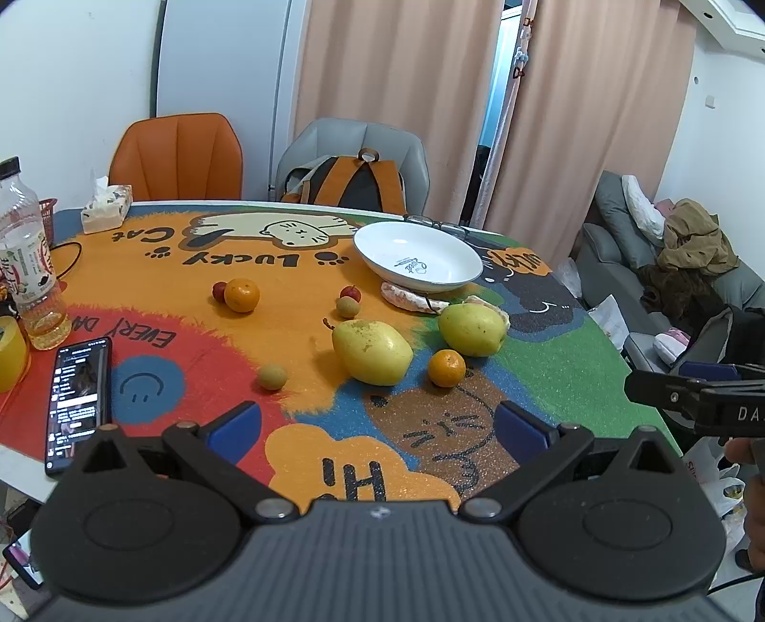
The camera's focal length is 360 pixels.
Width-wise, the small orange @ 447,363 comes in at 4.0 centimeters.
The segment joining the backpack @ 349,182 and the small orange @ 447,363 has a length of 75.4 centimeters.
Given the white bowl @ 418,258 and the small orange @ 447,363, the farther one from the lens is the white bowl.
